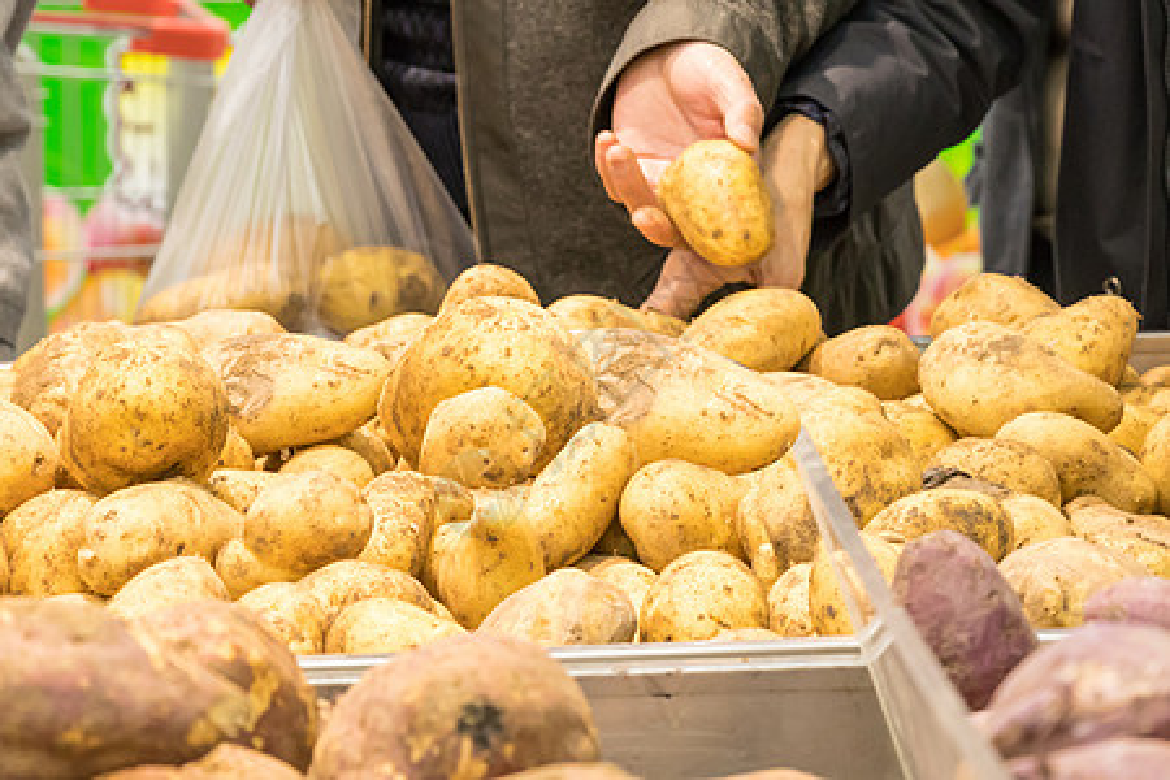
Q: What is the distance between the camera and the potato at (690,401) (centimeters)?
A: 132 cm
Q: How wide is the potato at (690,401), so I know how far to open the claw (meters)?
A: 0.08 m
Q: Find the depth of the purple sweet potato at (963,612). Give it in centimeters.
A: 90 cm
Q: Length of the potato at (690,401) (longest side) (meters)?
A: 0.16 m
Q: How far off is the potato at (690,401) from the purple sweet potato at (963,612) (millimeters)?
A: 450 mm
